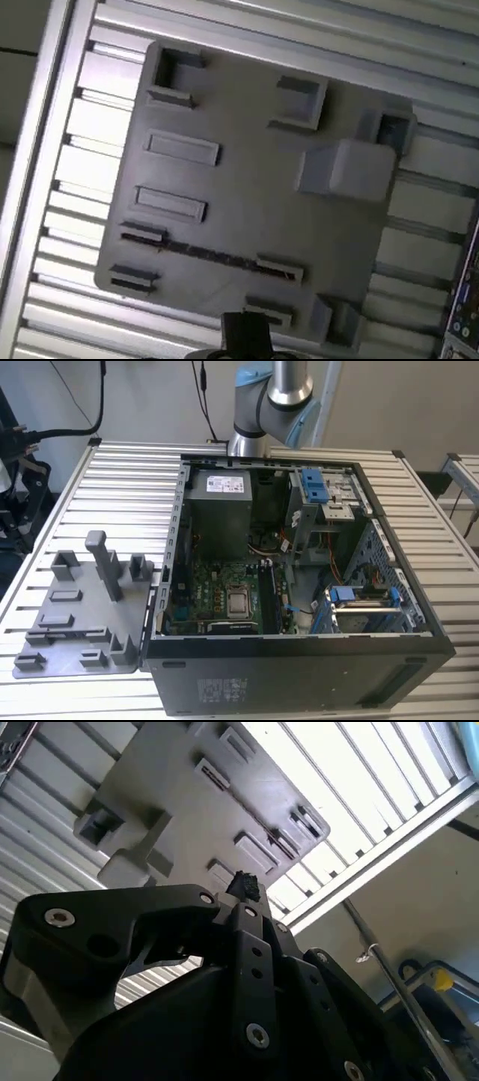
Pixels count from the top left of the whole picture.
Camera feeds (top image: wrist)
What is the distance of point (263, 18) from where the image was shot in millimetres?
363

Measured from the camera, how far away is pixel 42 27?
1.14 meters

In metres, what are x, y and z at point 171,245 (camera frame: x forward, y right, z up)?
(0.349, -0.055, -0.052)

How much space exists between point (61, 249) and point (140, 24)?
0.20 m

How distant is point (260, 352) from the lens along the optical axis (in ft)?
0.45

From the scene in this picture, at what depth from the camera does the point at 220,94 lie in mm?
355

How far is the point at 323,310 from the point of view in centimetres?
33.0

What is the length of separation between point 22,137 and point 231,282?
0.683 feet

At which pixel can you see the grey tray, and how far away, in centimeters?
(235, 205), 35.4 centimeters

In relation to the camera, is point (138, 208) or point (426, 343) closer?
point (138, 208)

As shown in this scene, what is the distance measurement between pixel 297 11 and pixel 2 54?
1.05 metres

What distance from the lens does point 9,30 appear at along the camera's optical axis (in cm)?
113.7

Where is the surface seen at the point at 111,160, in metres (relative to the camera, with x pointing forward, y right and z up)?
(0.357, -0.105, 0.015)

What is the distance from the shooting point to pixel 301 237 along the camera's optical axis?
0.36 metres

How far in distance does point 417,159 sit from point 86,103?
0.27m

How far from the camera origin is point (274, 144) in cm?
35.6

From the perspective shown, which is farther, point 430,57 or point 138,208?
point 430,57
